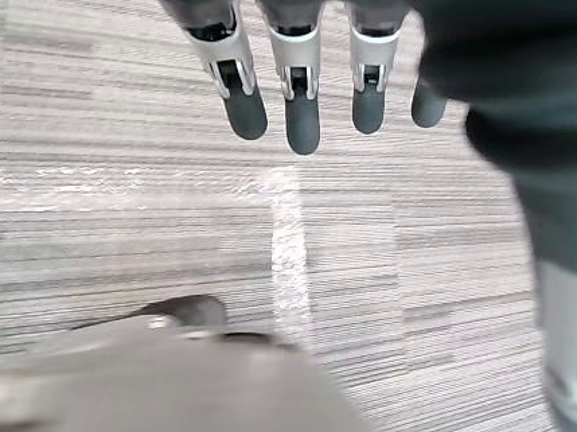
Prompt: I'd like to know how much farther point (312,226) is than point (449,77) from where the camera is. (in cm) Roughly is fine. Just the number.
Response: 54

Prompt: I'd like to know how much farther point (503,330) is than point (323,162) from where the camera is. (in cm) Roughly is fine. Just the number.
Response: 11

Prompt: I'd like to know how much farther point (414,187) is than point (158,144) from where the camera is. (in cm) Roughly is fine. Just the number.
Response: 13

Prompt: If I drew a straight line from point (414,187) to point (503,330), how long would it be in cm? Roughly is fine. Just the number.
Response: 32

